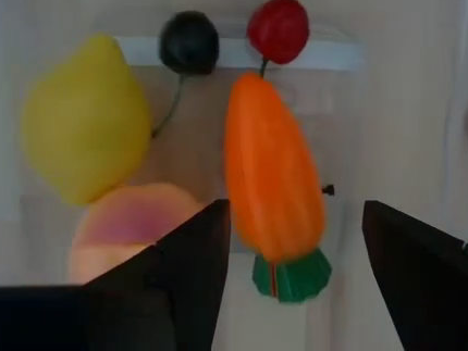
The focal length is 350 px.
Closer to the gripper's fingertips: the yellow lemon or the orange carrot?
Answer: the orange carrot
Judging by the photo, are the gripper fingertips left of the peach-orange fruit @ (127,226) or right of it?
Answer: right
